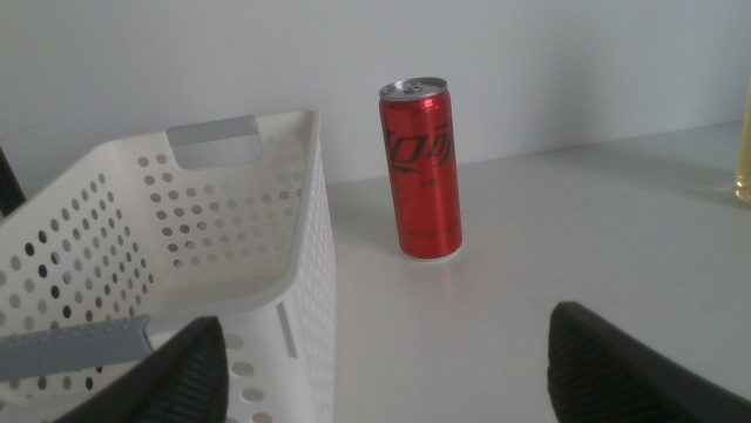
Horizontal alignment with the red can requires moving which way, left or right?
Right!

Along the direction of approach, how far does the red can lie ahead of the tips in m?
0.291 metres forward.

